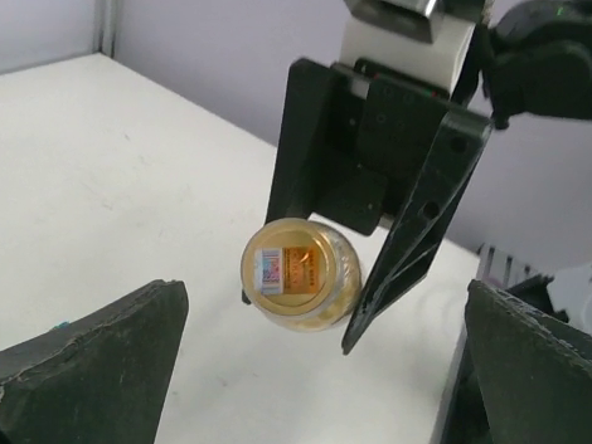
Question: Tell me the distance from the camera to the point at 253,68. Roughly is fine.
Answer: 78 centimetres

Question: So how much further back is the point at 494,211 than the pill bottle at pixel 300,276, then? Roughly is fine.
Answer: 53 centimetres

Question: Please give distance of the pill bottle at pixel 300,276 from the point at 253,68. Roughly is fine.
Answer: 65 centimetres

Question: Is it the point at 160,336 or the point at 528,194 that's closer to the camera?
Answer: the point at 160,336

